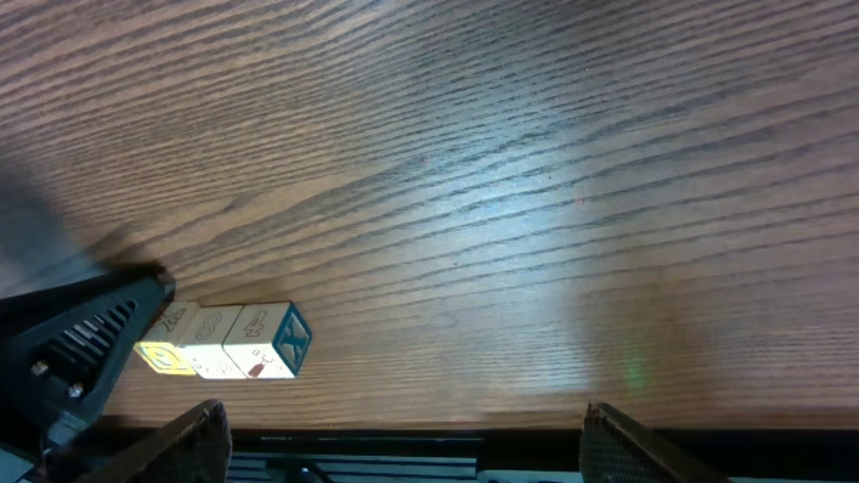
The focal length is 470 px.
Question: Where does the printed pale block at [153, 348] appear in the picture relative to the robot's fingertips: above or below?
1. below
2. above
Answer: 2.

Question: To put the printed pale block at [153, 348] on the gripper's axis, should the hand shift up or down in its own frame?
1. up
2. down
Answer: 2.

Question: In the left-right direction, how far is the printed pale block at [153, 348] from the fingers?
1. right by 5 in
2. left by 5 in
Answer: 2.

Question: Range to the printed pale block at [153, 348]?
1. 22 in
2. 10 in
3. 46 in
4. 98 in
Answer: 2.

